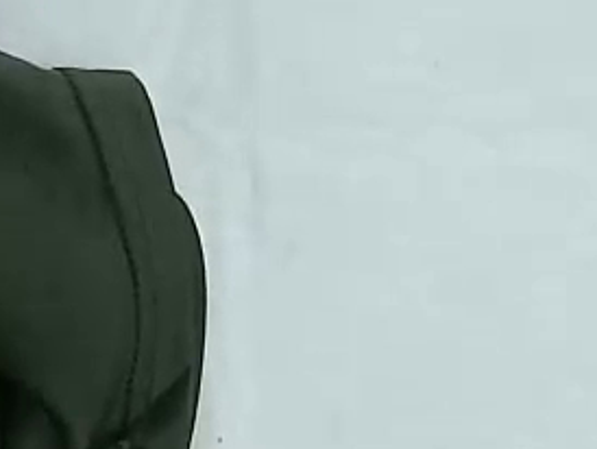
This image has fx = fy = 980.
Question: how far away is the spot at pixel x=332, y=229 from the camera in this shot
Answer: about 255 mm

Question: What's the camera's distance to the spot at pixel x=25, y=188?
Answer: about 192 mm

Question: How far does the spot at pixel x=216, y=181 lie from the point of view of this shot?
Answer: about 250 mm

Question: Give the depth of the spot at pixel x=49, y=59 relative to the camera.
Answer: about 245 mm

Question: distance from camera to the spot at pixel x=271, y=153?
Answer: about 254 mm

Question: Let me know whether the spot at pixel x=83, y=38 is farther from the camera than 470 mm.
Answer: nope

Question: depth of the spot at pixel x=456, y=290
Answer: about 261 mm

